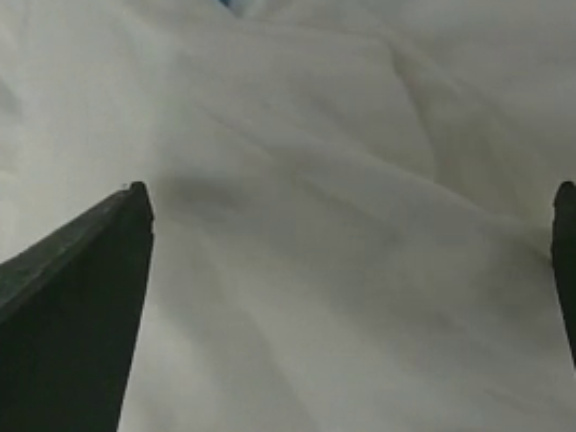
Question: How far does pixel column 559, row 394 lie from the point of view of this shot? In centimeters, please. Format: JSON
Answer: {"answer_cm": 18.9}

Question: Of the two, pixel column 281, row 70 and pixel column 165, row 389, which one is farther back? Format: JSON
Answer: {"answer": "pixel column 165, row 389"}

Question: Who's closer to the camera, pixel column 134, row 316 or pixel column 249, row 327? Format: JSON
Answer: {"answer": "pixel column 134, row 316"}

Question: Give the depth of pixel column 24, row 87 relative to the camera. In centimeters, please. Format: JSON
Answer: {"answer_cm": 18.0}

Question: Pixel column 309, row 171 — depth? In centimeters, please. Format: JSON
Answer: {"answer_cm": 16.6}

Question: Kindly provide the distance between pixel column 24, row 87 and pixel column 559, row 394. In centimeters, please. Format: JSON
Answer: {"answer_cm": 13.4}

Question: What's the spatial distance between pixel column 249, row 327 and pixel column 134, row 316? In centimeters, please. Format: JSON
Answer: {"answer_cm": 4.7}

Question: Distance between pixel column 309, row 171 and pixel column 165, row 389 please
In centimeters, please. Format: JSON
Answer: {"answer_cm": 7.1}

